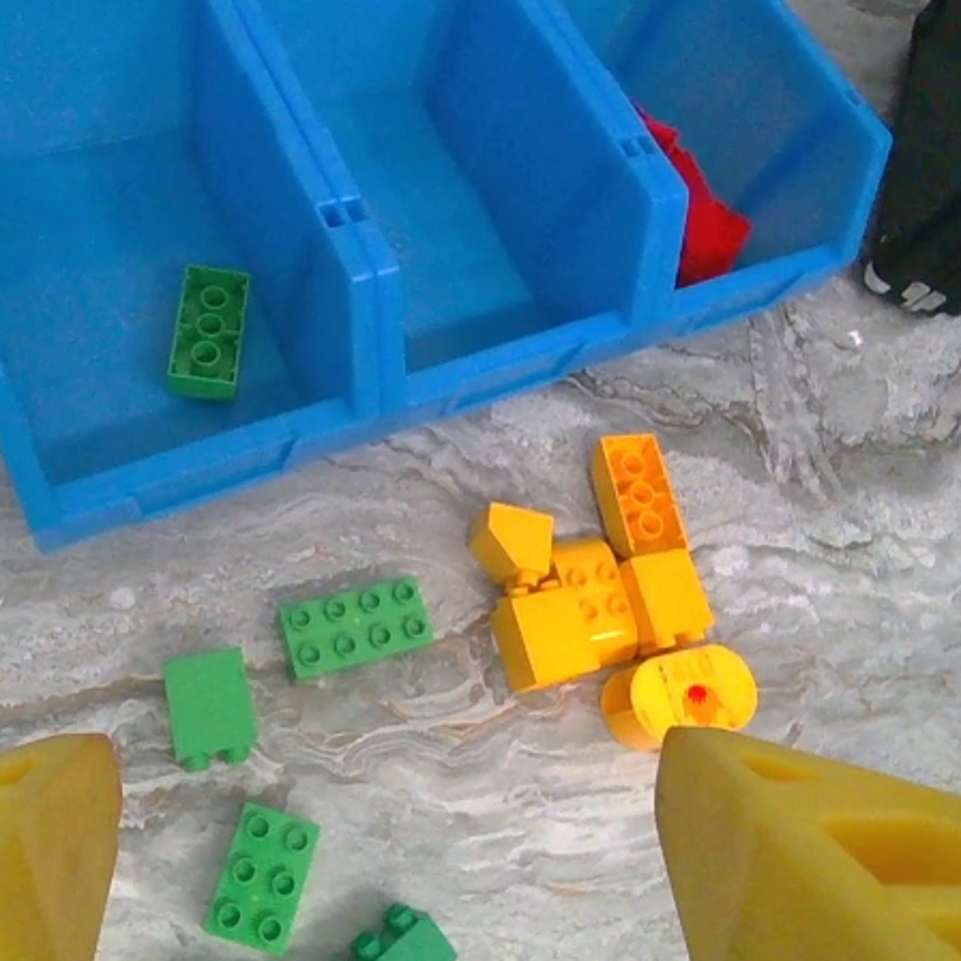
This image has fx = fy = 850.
Prompt: fingertips—the green brick distance?
Response: approx. 350mm

